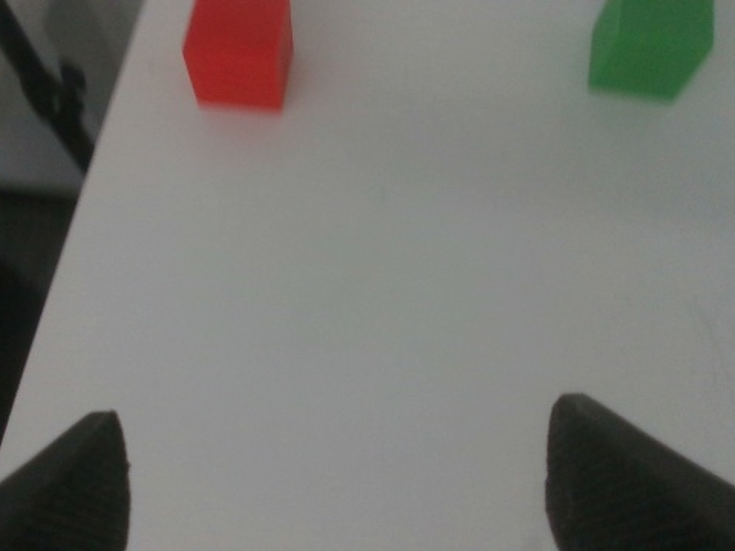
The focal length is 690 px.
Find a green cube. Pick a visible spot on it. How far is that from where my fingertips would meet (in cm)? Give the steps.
Where the fingertips would meet: at (344, 456), depth: about 11.9 cm
Green cube: at (651, 45), depth: about 38.3 cm
Ahead = object depth - fingertip depth = 38.3 - 11.9 = 26.4 cm
Right of the fingertips: about 17.8 cm
Down from the fingertips: about -15.8 cm
Straight-line distance = sqrt(ahead^2 + right^2 + down^2) = sqrt(26.4^2 + 17.8^2 + (-15.8)^2) = 35.5 cm
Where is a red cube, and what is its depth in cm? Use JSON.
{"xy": [241, 54], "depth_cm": 37.2}
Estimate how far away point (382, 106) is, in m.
0.421
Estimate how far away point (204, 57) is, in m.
0.374
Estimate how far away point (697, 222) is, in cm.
38.7
